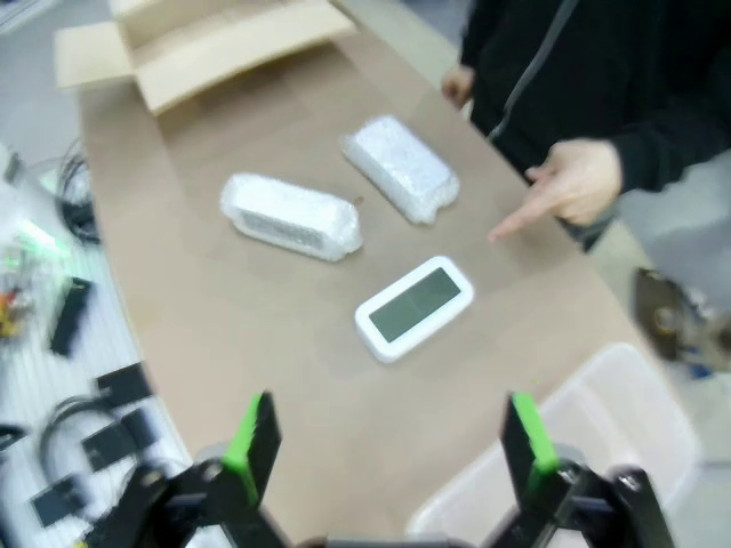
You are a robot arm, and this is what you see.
* **estimated depth of the spot at pixel column 231, row 241:** 536 millimetres
* **measured depth of the spot at pixel column 311, row 35:** 552 millimetres
* **the spot at pixel column 619, row 346 camera depth:** 388 millimetres
* **line length the spot at pixel column 311, row 35 to the spot at pixel column 424, row 407:** 551 millimetres
* **distance camera to the spot at pixel column 524, row 142:** 624 millimetres
* **estimated 3D distance, the spot at pixel column 700, row 300 to the spot at pixel column 524, row 142:** 1595 millimetres
* **Euclidean distance the spot at pixel column 708, row 328 to the spot at pixel column 619, row 346:** 1524 millimetres
